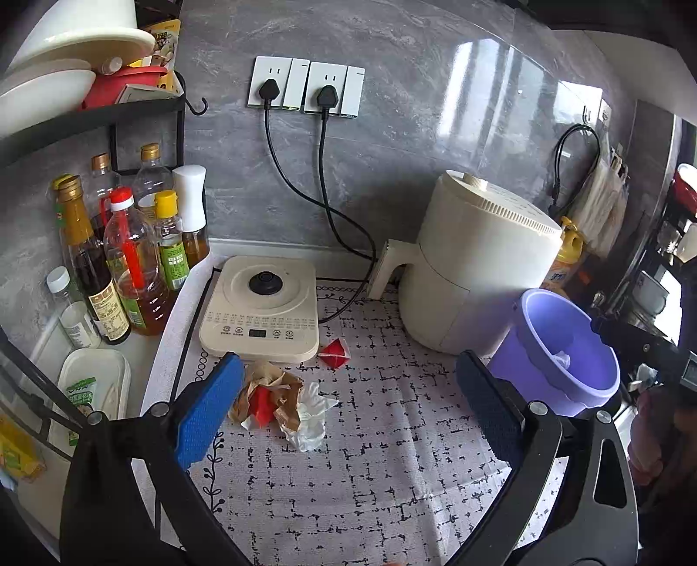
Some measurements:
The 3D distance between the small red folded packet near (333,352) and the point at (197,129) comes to 422 mm.
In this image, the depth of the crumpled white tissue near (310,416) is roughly 281 mm.
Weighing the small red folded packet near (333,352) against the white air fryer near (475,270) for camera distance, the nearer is the white air fryer.
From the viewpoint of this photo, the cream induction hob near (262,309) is 386 mm away.
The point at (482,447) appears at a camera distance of 279 mm.
